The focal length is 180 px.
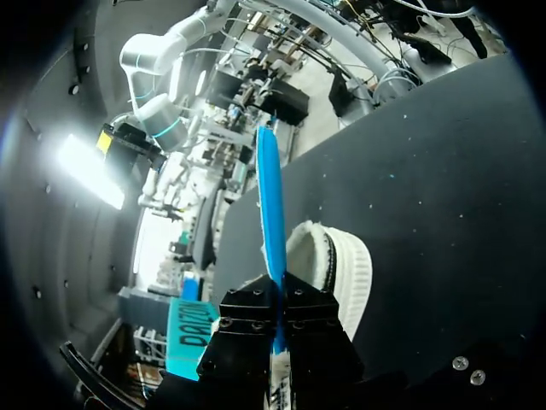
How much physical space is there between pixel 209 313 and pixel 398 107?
645 mm

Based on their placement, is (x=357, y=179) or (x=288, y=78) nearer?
(x=357, y=179)

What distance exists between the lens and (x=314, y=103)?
73.59 inches

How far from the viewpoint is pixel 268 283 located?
96mm

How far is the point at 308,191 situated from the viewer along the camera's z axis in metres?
0.250

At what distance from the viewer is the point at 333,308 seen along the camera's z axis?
0.247 feet

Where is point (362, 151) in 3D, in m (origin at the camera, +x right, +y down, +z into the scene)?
(0.093, -0.065, 0.177)

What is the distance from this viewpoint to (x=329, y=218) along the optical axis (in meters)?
0.198

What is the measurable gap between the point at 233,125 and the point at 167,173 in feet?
3.455

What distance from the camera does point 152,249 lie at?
402.4 cm

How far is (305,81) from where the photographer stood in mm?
2273

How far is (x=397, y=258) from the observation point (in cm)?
11.5

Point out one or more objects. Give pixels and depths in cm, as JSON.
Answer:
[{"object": "blue insole", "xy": [271, 196], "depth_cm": 10.1}, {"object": "sneaker", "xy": [345, 273], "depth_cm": 10.9}]

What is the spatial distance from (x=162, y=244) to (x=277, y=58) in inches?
214.63

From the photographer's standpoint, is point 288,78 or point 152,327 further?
point 288,78

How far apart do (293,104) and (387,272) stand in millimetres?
2128

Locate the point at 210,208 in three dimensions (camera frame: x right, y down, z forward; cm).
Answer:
(-51.7, -1.0, 131.1)

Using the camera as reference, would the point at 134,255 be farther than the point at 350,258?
Yes
